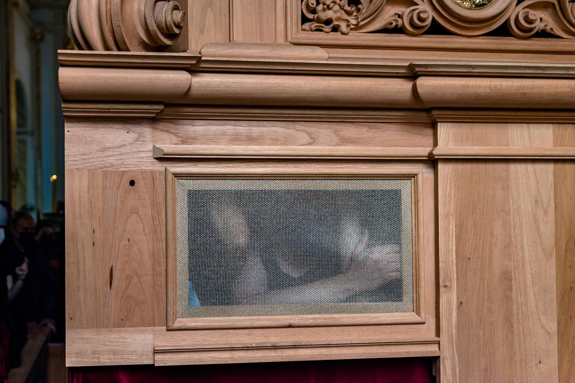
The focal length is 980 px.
Operator: How far does the wooden picture frame at (x=296, y=175) sit from the wooden moulding strip at (x=295, y=353) in metres? Answer in a sentence.
Robot: The wooden moulding strip at (x=295, y=353) and the wooden picture frame at (x=296, y=175) sit about 0.50m from each other.
Operator: Which object is physically larger, the wooden moulding strip at (x=295, y=353) or the rectangular mesh panel at (x=292, y=246)? Answer in a sentence.
Robot: Measured along its longest side, the larger of the rectangular mesh panel at (x=292, y=246) and the wooden moulding strip at (x=295, y=353) is the wooden moulding strip.
Operator: From end to end, how long is the wooden picture frame in metres? Tell me briefly.
Robot: Along its longest axis, the wooden picture frame measures 0.71m.
Operator: Tell me the distance between the camera and the rectangular mesh panel at (x=292, y=246). Measure in metres. Answer in a sentence.
Robot: The rectangular mesh panel at (x=292, y=246) lies at roughly 2.79m from the camera.
Operator: What's the camera's distance to the wooden picture frame in metres? Answer in a sentence.
Robot: The distance between the camera and the wooden picture frame comes out to 2.77m.
